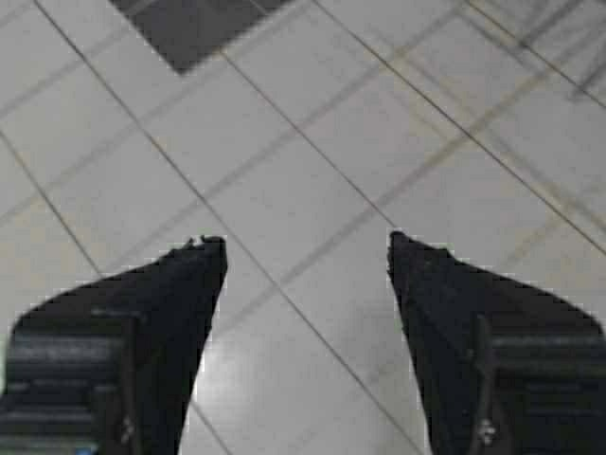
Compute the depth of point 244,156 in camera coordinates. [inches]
About 56.0 inches

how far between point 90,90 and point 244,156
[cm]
About 44.0 centimeters

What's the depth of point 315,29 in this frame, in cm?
About 154.8 centimeters

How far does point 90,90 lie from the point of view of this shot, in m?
About 1.514 meters

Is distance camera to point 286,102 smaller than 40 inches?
No

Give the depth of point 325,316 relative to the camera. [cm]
About 126.6 centimeters

